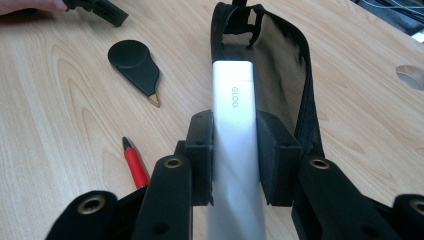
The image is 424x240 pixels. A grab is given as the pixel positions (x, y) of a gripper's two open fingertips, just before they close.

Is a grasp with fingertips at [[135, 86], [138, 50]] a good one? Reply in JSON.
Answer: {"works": false, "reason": "too_narrow"}

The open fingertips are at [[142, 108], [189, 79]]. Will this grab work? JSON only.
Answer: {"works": false, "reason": "off_balance"}

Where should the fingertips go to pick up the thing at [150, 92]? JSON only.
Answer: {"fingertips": [[119, 88], [163, 59]]}

